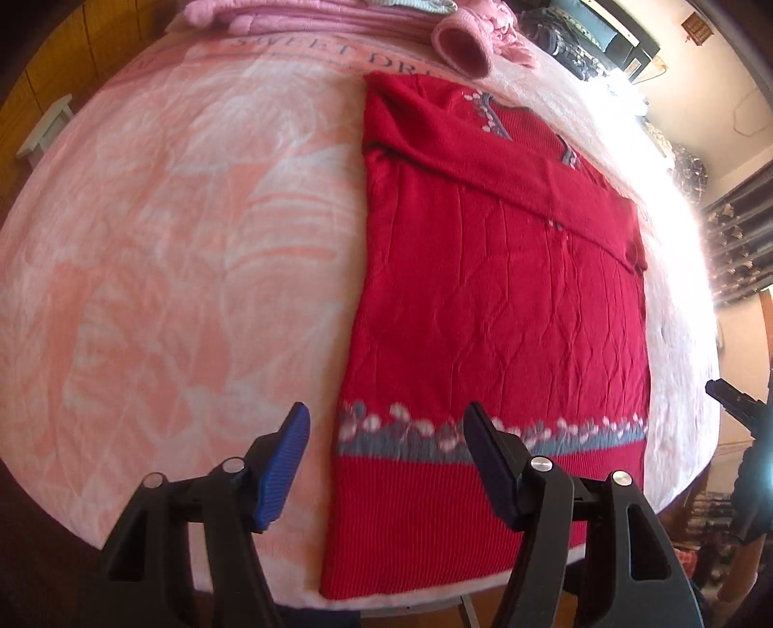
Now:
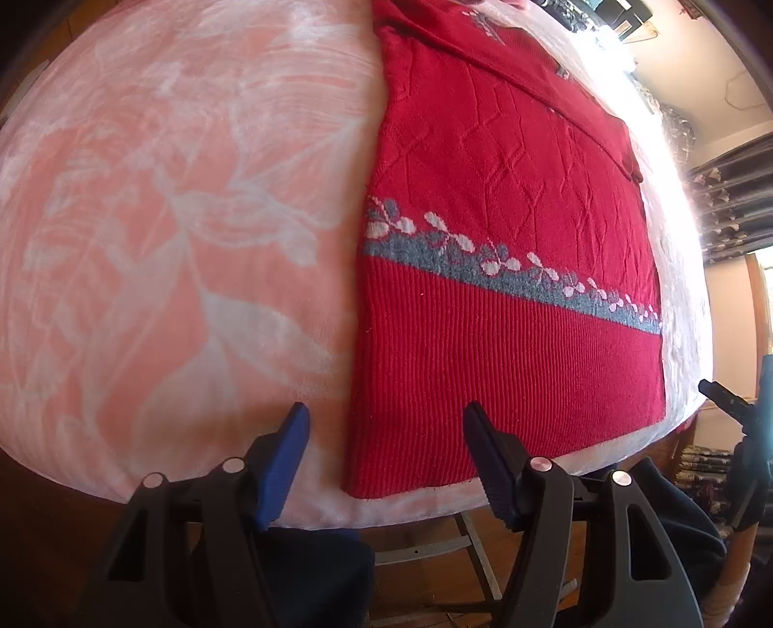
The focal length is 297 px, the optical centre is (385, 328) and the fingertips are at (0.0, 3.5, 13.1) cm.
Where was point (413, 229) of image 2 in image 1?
[378, 424]
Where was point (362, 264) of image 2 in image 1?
[334, 459]
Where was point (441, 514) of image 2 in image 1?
[397, 606]
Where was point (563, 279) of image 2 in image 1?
[526, 433]
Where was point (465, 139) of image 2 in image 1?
[440, 312]
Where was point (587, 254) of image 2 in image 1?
[561, 396]
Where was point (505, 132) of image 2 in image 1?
[487, 284]
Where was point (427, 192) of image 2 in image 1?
[394, 384]
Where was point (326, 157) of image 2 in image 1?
[306, 357]
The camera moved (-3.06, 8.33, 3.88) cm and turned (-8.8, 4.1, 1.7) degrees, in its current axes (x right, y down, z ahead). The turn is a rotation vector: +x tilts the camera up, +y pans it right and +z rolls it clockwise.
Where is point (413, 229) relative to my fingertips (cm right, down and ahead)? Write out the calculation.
Match in image 1: (378, 424)
Lens distortion: small
Without the rotation = (378, 424) rotated by (8.8, -4.1, -1.7) degrees = (359, 376)
Parallax in y = 376 - 229 = 147 px
Pixels from centre = 376 - 328 = 48 px
Depth = (focal length * move down - pixels from centre * move ahead) / parallax = (297 * 8.33 - 48 * 3.88) / 147 = (2474.01 - 186.24) / 147 = 2287.77 / 147 = 15.6 cm
Right of the camera ≈ 1.5 cm
Down from the camera ≈ -5.4 cm
Offset = (right, down, depth) - fingertips = (1.5, -5.4, 15.6) - (0.0, 3.5, 13.1) = (1.5, -8.9, 2.5) cm
Between the fingers? no
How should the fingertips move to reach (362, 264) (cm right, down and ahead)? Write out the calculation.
Match in image 1: (334, 459)
Lens distortion: too large to triangulate
Estimated depth ≈ 13.6 cm
Right of the camera = (x - centre x) * depth / focal length = (362 - 385) * 13.6 / 297 = -1.1 cm
Down from the camera = (y - centre y) * depth / focal length = (264 - 328) * 13.6 / 297 = -2.9 cm
Offset = (right, down, depth) - fingertips = (-1.1, -2.9, 13.6) - (0.0, 3.5, 13.1) = (-1.1, -6.4, 0.5) cm
Between the fingers? no
